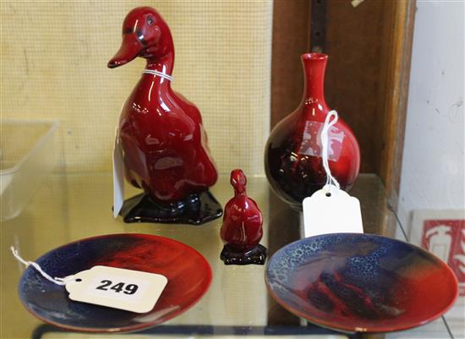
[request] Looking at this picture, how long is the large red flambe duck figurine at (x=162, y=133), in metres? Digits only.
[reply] 0.153
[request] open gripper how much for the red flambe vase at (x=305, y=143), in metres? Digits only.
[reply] 0.066
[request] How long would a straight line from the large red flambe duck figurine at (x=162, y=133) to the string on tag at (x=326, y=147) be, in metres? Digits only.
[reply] 0.117
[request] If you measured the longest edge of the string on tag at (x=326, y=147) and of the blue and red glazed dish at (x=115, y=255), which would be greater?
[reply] blue and red glazed dish
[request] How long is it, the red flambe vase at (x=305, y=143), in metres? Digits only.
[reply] 0.112
